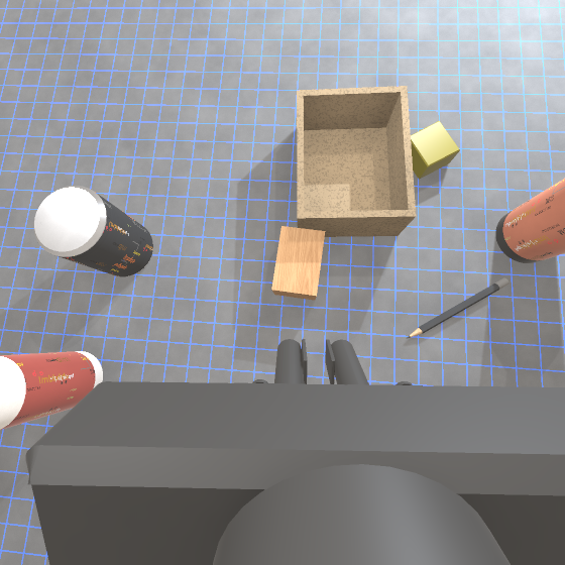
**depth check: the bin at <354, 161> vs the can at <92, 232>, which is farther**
The bin

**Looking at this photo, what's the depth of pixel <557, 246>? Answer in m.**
About 0.326 m

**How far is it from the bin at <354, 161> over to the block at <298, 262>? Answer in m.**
About 0.166 m

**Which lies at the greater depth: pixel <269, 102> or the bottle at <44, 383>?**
Pixel <269, 102>

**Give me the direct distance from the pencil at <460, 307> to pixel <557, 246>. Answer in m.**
About 0.108 m

